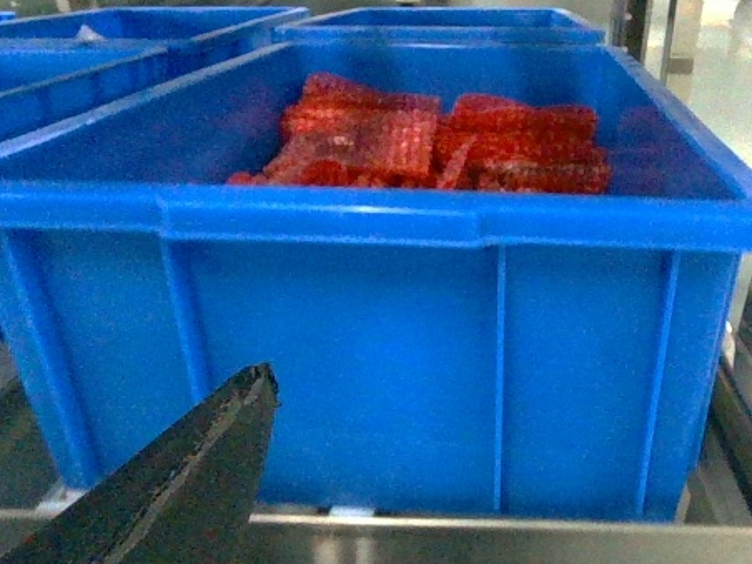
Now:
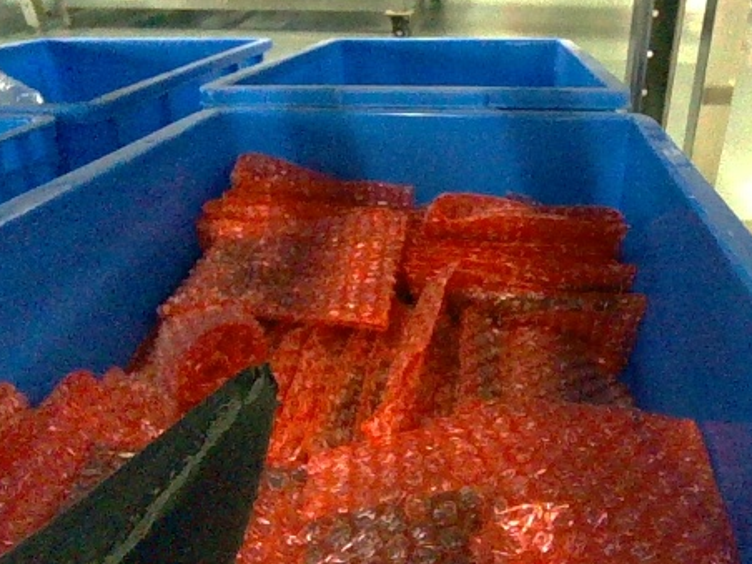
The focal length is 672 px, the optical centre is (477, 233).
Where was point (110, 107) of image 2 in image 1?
[200, 45]
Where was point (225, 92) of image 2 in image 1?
[294, 30]
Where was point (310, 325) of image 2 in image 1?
[374, 172]
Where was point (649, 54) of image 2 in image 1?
[628, 16]
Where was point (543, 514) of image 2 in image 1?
hidden
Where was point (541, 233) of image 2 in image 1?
[535, 123]
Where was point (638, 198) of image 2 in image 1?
[607, 101]
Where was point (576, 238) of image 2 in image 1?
[561, 128]
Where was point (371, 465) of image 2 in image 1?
hidden
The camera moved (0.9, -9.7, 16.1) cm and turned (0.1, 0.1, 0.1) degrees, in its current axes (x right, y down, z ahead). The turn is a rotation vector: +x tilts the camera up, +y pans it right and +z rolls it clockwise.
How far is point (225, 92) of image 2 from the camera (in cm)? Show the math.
Match in image 1: (294, 30)
Lens distortion: small
With the camera's turn undone = (294, 30) rotated by (-0.1, -0.1, -0.1) degrees = (292, 32)
Shift in x = 292 - 225 = 67 px
Pixels from centre = 292 - 477 = -185 px
Depth = (focal length * move right - pixels from centre * move ahead) / shift = (672 * 0.9 - (-185) * 16.1) / 67 = (604.8 - (-2978.5)) / 67 = 3583.3 / 67 = 53.5 cm
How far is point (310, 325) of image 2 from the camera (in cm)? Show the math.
Match in image 1: (374, 172)
Lens distortion: small
With the camera's turn undone = (374, 172) rotated by (-0.1, -0.1, -0.1) degrees = (373, 173)
Shift in y = 173 - 325 = -152 px
Pixels from centre = 173 - 233 = -60 px
Depth = (focal length * move down - pixels from centre * move ahead) / shift = (672 * (-9.7) - (-60) * 16.1) / (-152) = (-6518.4 - (-966)) / (-152) = -5552.4 / (-152) = 36.5 cm
